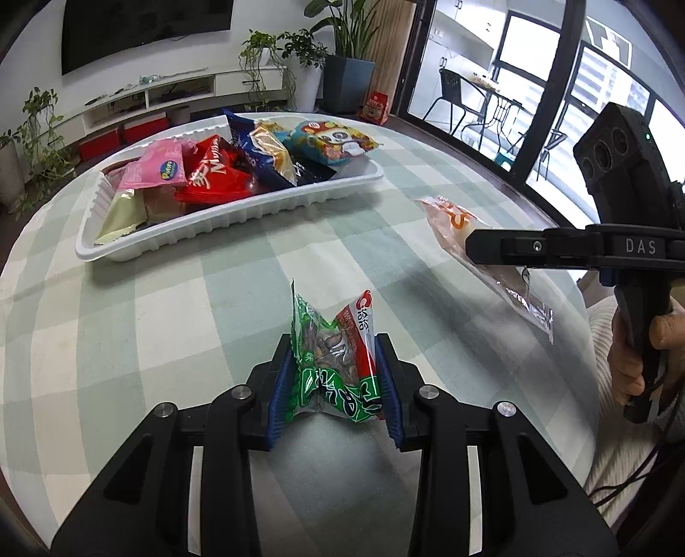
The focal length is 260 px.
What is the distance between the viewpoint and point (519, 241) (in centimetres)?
10.6

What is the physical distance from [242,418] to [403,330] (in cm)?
11.4

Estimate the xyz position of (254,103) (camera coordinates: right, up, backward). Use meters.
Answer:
(-0.582, 1.252, -1.596)

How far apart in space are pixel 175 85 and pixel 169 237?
204.7 cm

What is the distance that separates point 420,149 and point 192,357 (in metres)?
0.428

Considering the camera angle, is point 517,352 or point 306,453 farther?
point 517,352

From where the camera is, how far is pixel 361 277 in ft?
0.594

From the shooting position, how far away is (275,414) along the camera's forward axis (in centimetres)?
7.3

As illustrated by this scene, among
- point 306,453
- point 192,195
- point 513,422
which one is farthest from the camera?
point 192,195

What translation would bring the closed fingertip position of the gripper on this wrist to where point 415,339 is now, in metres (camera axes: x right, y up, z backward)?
(0.050, -0.005, -0.024)

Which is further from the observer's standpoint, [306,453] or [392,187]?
[392,187]

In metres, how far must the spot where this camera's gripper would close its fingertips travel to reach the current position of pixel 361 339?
0.021

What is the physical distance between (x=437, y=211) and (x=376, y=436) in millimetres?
123

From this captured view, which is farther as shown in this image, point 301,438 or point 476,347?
point 476,347

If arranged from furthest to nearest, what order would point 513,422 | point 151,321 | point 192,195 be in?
point 192,195, point 151,321, point 513,422

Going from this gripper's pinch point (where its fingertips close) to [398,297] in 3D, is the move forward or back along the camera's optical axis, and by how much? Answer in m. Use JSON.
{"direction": "forward", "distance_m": 0.044}

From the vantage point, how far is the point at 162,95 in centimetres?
128.0

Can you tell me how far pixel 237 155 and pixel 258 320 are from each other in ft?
0.555

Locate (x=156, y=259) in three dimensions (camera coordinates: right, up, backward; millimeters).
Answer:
(-129, 11, -162)

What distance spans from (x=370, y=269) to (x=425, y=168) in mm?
234

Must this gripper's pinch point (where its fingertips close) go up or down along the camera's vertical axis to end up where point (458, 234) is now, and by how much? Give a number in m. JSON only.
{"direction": "up", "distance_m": 0.056}

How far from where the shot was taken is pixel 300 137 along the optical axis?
0.218 metres

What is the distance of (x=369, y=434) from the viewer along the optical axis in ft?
0.370

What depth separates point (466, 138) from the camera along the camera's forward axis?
228.1 cm

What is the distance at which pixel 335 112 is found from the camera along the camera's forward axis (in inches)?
77.13

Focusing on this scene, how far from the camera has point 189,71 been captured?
128.4cm

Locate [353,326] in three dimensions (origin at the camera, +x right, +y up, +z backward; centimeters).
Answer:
(0.9, -2.4, -11.9)
